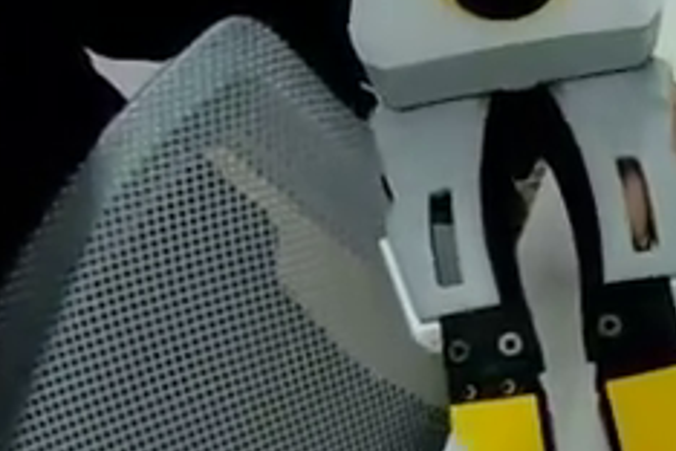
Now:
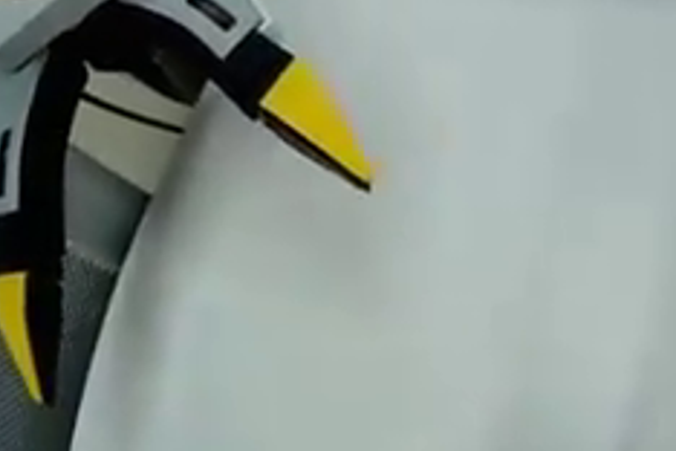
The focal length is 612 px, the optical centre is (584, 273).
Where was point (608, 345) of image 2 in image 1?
out of view
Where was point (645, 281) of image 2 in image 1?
out of view
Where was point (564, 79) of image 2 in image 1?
out of view
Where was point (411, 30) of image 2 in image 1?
out of view
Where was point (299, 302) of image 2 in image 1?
out of view
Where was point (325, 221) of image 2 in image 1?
out of view
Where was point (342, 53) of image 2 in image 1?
out of view
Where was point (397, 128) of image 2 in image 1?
out of view
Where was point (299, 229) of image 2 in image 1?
out of view
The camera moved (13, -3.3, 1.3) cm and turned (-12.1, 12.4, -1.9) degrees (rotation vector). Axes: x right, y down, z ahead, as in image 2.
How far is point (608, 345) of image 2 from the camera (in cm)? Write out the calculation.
In image 1: out of view, so can't triangulate
Depth ≈ 23.9 cm
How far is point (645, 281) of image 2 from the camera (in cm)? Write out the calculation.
In image 1: out of view, so can't triangulate
Depth ≈ 24.9 cm
